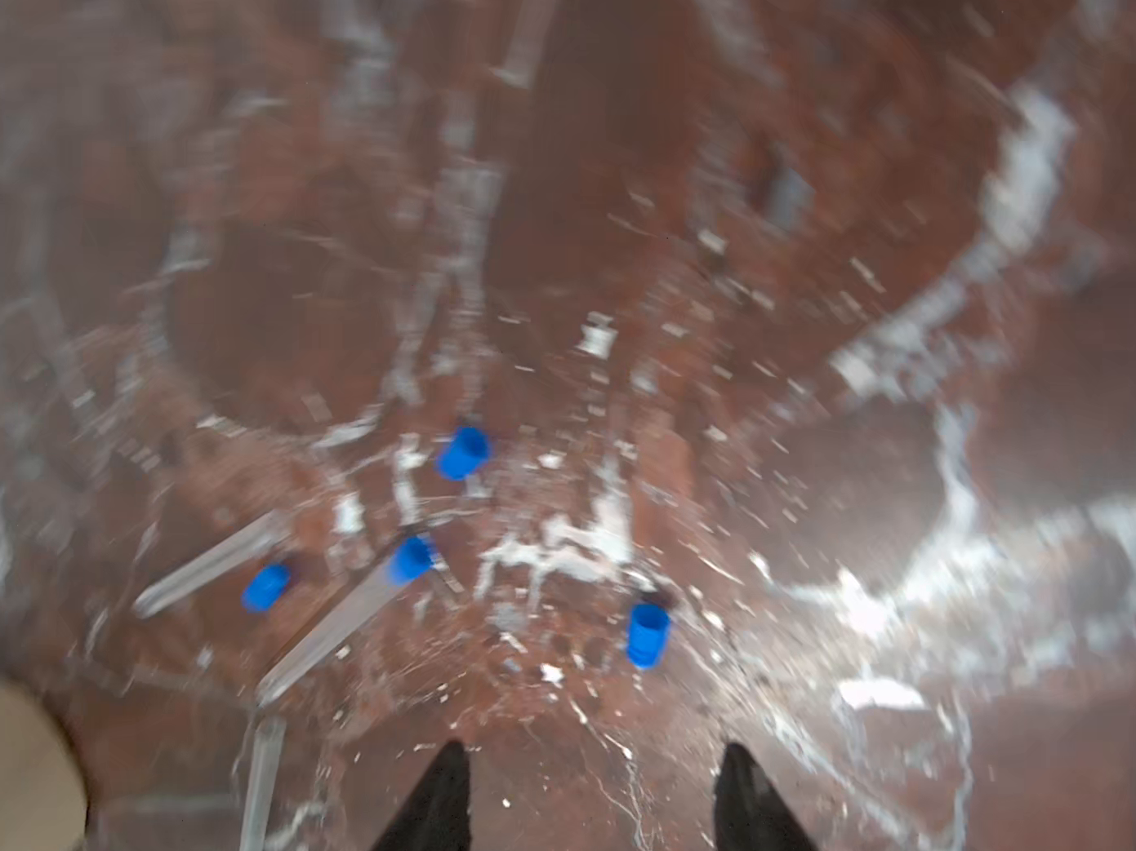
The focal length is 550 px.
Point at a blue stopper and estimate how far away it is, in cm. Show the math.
Location: (646, 622)
Edges: (642, 668), (652, 604)
Span in pixels = sqrt((652 - 642)^2 + (668 - 604)^2) = 65 px
True span: about 2.7 cm
Distance from the camera = focal length * true span / span in pixels = 550 * 2.7 / 65 = 22.8 cm
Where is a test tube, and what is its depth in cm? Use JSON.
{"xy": [407, 565], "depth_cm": 25.3}
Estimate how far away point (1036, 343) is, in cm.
16.3
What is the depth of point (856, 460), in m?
0.187
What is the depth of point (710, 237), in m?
0.189
